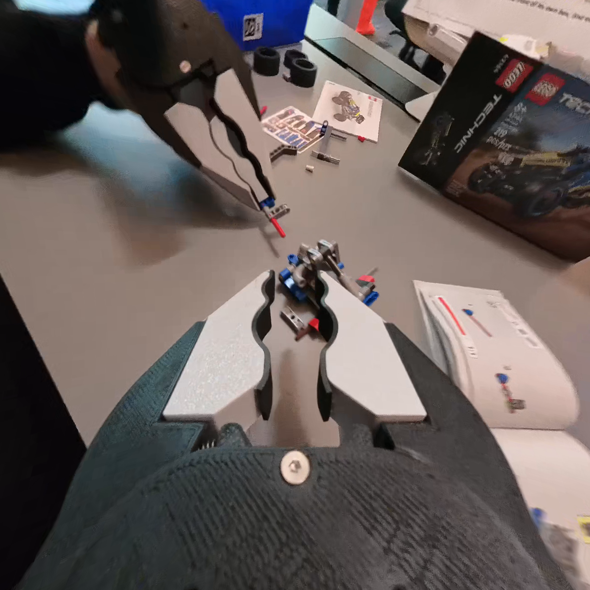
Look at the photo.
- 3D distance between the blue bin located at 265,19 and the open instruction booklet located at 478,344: 23 in
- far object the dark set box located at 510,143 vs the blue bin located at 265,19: the blue bin
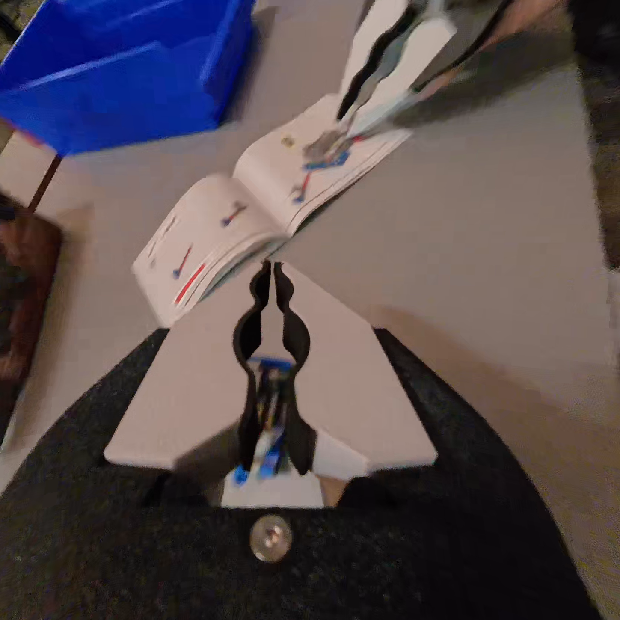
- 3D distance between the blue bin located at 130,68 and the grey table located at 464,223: 13 in
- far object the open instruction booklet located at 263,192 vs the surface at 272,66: the surface at 272,66
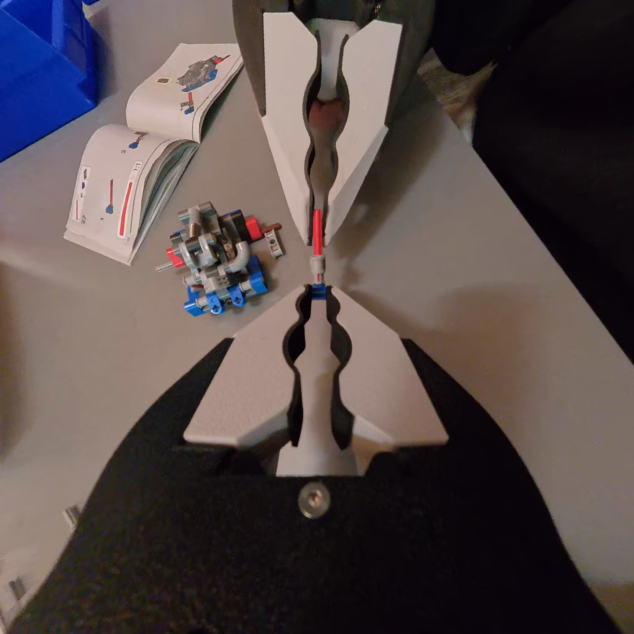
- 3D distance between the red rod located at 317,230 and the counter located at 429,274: 3 in
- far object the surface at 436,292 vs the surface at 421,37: the surface at 436,292
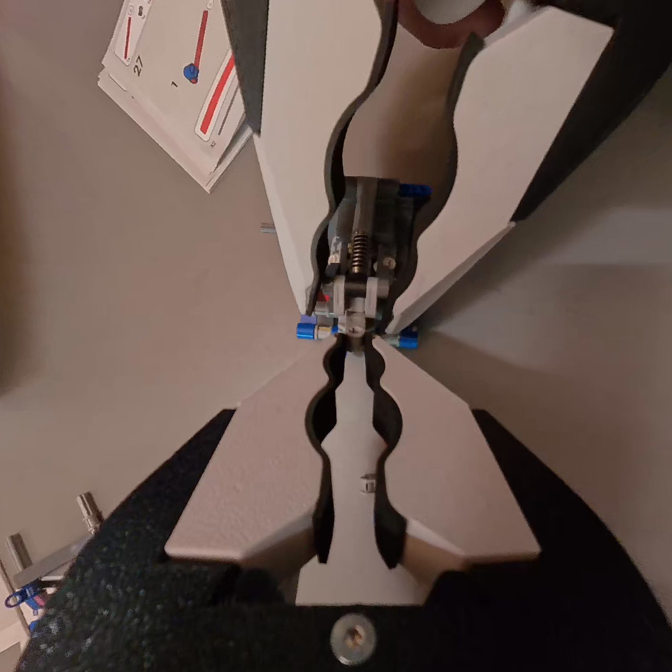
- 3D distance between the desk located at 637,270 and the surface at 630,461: 3 in
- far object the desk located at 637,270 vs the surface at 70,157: the surface at 70,157
